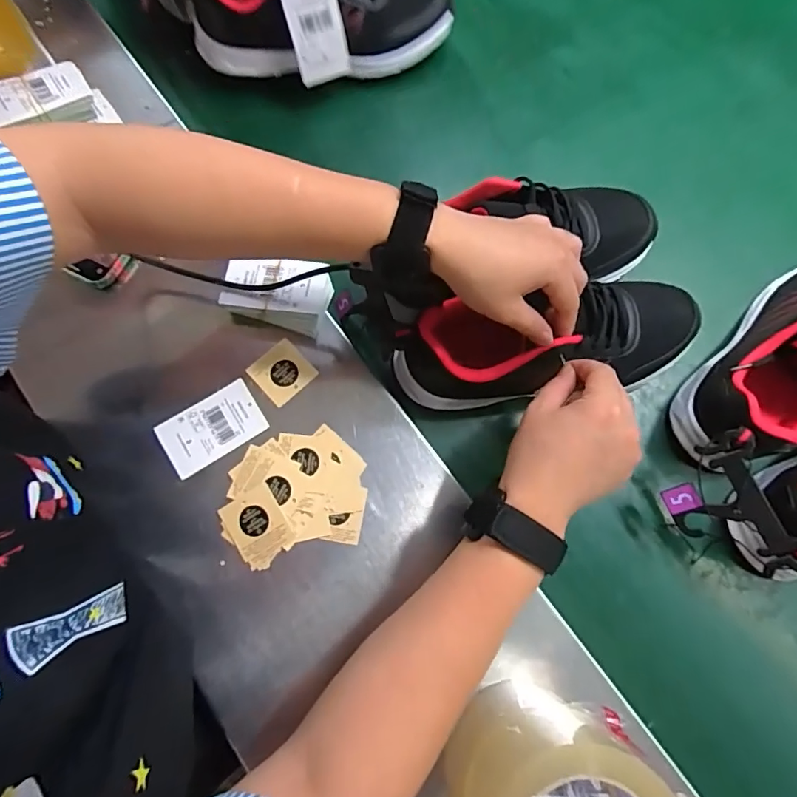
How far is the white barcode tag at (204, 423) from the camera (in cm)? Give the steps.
Edge pixels: (166, 456), (256, 403)
True span ~ 8.5 cm
Apparent span = sqrt((256 - 166)**2 + (456 - 403)**2) = 104 px
Focal length ~ 480 px
Distance = focal length * true span / apparent span = 480 * 8.5 / 104 = 39.2 cm
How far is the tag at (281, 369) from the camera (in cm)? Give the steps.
Edge pixels: (261, 390), (302, 354)
True span ~ 4.6 cm
Apparent span = sqrt((302 - 261)**2 + (390 - 354)**2) = 55 px
Distance = focal length * true span / apparent span = 480 * 4.6 / 55 = 40.1 cm
